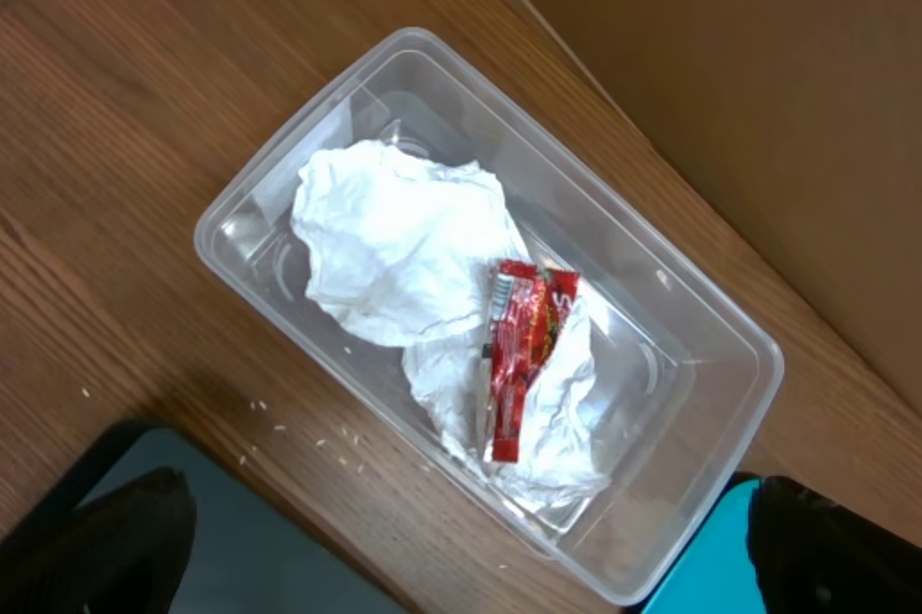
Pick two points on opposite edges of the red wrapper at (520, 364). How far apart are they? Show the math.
True size ~ 13.2 cm
Edges: (503, 460), (539, 268)
Size in the image = sqrt((539 - 503)**2 + (460 - 268)**2) = 195 px
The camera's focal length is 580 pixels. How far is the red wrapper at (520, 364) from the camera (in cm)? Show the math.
Depth = focal length * true size / size in the image = 580 * 13.2 / 195 = 39.3 cm
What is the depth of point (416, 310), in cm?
39.4
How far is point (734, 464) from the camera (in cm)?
34.0
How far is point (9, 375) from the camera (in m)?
0.360
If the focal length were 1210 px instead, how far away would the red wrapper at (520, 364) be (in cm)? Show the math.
Depth = focal length * true size / size in the image = 1210 * 13.2 / 195 = 81.9 cm
